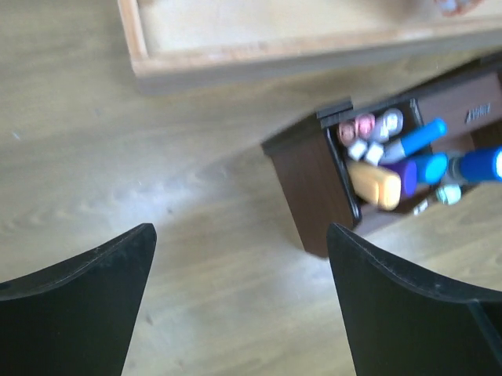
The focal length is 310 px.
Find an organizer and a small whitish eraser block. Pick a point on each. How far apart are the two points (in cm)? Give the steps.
Organizer: at (464, 97), depth ≈ 25.3 cm
Small whitish eraser block: at (358, 149), depth ≈ 21.8 cm
Gap across the image ≈ 11.3 cm
Depth gap = 25.3 - 21.8 = 3.5 cm
Straight-line distance = √(gap across the image² + depth gap²) = √(11.3² + 3.5²) = 11.8 cm
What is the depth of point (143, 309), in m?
0.31
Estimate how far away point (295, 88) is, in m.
0.36
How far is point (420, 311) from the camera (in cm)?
6.7
